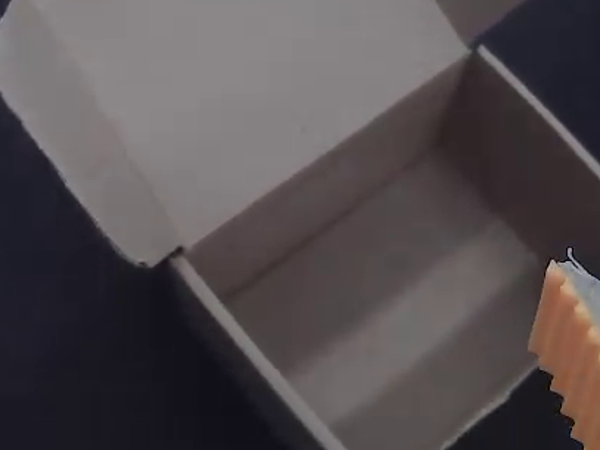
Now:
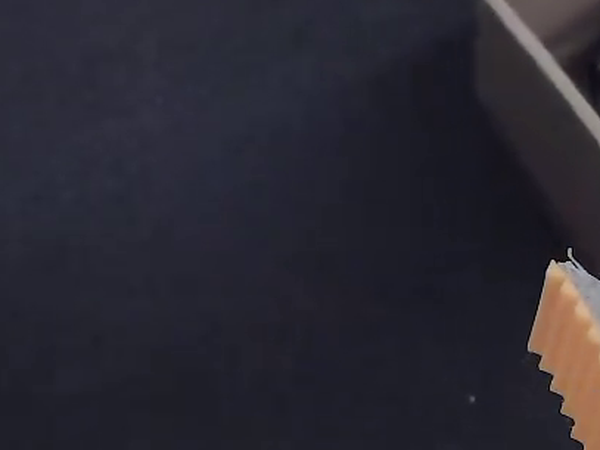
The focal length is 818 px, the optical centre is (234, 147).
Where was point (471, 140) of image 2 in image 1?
[186, 362]
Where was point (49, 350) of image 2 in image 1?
out of view
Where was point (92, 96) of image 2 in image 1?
out of view
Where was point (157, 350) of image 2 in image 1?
out of view
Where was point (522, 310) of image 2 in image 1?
out of view
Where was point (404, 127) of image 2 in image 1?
[125, 353]
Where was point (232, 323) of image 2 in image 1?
out of view
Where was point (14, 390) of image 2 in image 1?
out of view
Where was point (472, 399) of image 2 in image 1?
out of view
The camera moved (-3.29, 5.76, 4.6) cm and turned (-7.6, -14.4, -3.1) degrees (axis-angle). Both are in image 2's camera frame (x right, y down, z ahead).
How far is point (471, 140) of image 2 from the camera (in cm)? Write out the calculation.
Same point in image 1: (186, 362)
Lens distortion: too large to triangulate
Depth by eye ≈ 34.6 cm
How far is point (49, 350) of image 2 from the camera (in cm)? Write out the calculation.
Same point in image 1: out of view, so can't triangulate
Depth by eye ≈ 34.8 cm
